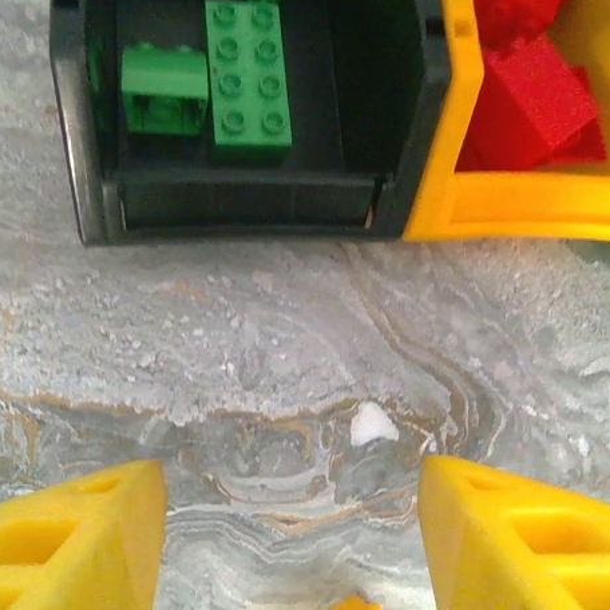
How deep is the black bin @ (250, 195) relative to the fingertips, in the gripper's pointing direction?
The forward distance from the fingertips along the gripper's axis to the black bin @ (250, 195) is 11.3 cm.
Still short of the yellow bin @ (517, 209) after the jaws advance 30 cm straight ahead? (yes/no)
no
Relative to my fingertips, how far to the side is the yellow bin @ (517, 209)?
The lateral shift required before the jaws line up with the yellow bin @ (517, 209) is 9.2 cm right.
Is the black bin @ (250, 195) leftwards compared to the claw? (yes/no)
yes
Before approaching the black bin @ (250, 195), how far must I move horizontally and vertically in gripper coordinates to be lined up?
The in-plane displacement from the gripper axis to the black bin @ (250, 195) amounts to 1.4 cm left and 2.1 cm up.
